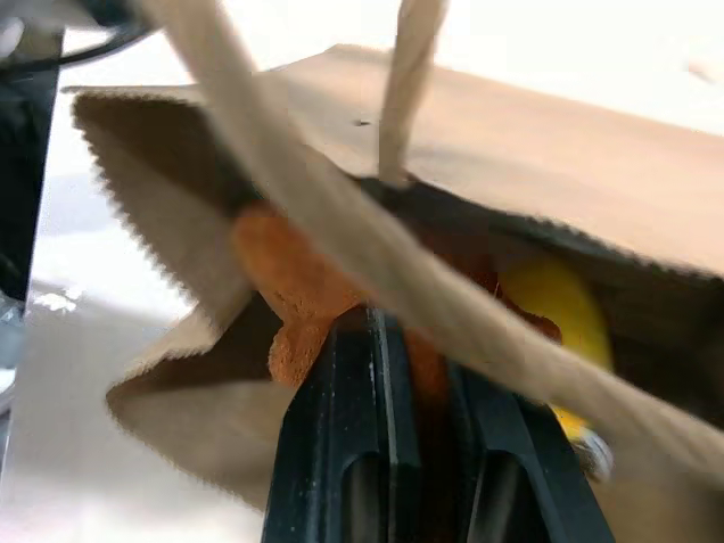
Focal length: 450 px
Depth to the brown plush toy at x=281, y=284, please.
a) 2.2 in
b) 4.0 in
b) 4.0 in

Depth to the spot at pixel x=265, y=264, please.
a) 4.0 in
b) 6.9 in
a) 4.0 in

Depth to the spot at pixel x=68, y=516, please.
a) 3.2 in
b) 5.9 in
b) 5.9 in

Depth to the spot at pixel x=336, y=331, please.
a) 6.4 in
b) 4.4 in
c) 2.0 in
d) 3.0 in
d) 3.0 in

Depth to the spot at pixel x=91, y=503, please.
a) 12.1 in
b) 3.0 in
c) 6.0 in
c) 6.0 in

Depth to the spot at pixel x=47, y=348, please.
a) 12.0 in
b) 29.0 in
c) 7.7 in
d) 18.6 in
c) 7.7 in

